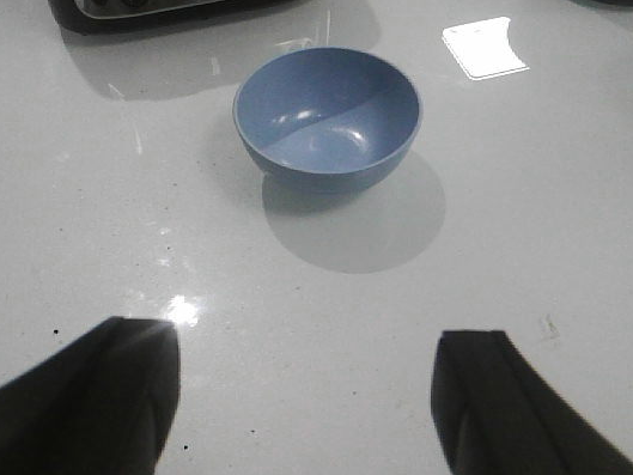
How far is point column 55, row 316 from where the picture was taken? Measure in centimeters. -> Around 38.3 centimeters.
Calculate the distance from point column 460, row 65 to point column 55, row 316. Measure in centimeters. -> About 39.2 centimeters apart.
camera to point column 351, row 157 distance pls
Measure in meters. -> 0.463 meters or so.
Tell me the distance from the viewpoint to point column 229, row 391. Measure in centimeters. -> It's about 35.1 centimeters away.
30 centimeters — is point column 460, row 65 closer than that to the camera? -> nope
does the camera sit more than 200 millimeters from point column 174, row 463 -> yep
